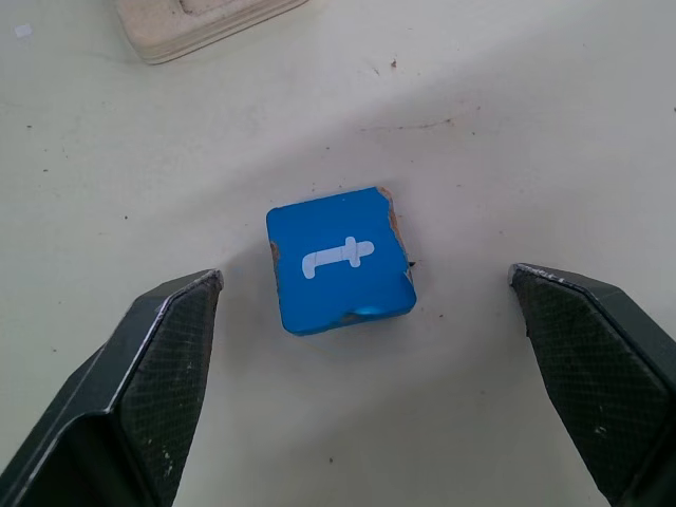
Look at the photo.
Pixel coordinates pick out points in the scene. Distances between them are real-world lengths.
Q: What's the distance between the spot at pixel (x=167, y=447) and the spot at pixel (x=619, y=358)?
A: My estimate is 0.072 metres.
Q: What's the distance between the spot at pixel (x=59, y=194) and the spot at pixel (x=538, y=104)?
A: My estimate is 0.139 metres.
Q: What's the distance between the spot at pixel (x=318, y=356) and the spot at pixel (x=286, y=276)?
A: My estimate is 0.021 metres.
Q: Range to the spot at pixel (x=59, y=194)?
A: The depth is 0.118 metres.
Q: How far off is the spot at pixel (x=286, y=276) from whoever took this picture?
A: Estimated at 0.095 metres.
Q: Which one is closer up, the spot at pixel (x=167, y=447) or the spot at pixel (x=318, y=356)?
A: The nearer one is the spot at pixel (x=167, y=447).
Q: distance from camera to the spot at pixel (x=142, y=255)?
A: Close to 0.111 metres.
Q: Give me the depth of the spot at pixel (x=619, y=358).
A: Close to 0.063 metres.
